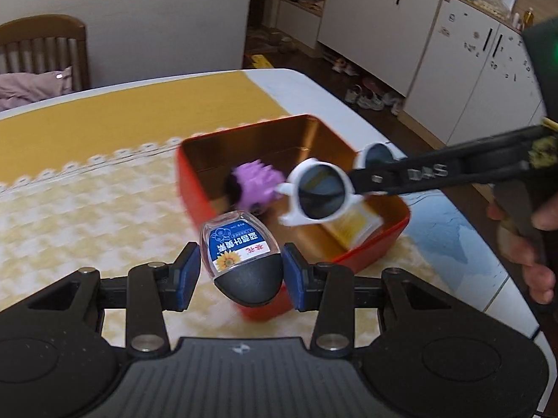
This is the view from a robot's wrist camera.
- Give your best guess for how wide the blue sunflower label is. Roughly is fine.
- Roughly 26 mm.
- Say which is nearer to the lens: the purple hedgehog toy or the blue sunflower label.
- The blue sunflower label.
